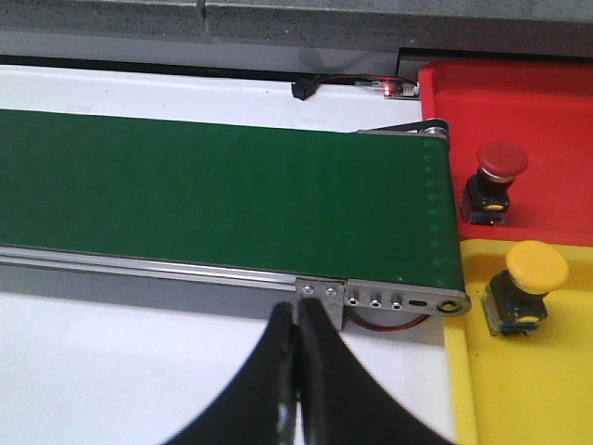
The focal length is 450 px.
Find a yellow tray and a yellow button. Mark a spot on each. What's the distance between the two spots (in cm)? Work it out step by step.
Yellow tray: pixel (528, 400), depth ≈ 30.7 cm
Yellow button: pixel (528, 283), depth ≈ 28.2 cm
Offset across the image ≈ 8.3 cm
Depth offset = 30.7 - 28.2 = 2.5 cm
Total distance = √(offset across the image² + depth offset²) = √(8.3² + 2.5²) = 8.7 cm
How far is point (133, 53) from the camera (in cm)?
56.6
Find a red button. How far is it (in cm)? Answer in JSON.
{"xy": [496, 177], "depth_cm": 35.1}
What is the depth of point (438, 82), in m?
0.51
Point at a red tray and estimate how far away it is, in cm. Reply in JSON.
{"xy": [547, 103], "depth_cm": 50.5}
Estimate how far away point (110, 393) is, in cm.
32.3
